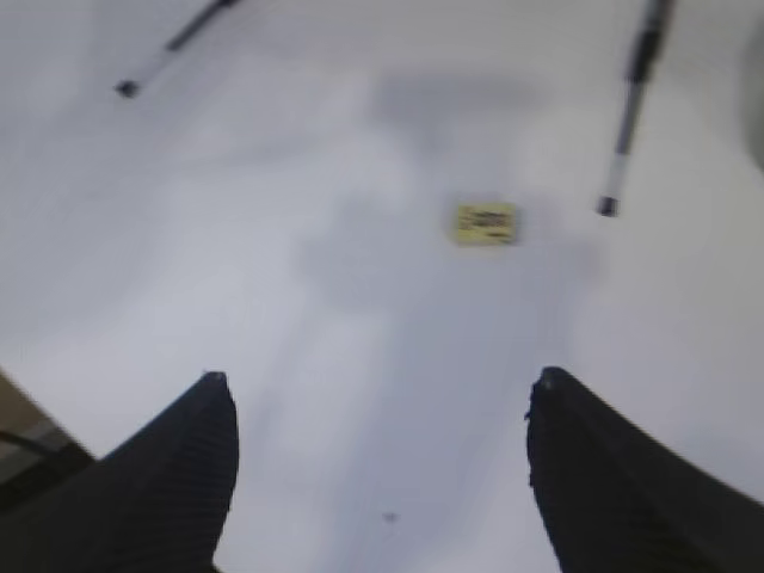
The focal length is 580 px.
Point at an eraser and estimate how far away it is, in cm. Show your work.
Location: (486, 223)
Edges: (484, 202), (484, 245)
Size in the image = 245 - 202 = 43 px
Actual size ≈ 2.4 cm
Depth = focal length · actual size / size in the image = 580 · 2.4 / 43 = 32.4 cm
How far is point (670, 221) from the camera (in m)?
0.324
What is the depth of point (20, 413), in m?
0.344
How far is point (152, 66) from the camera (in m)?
0.374
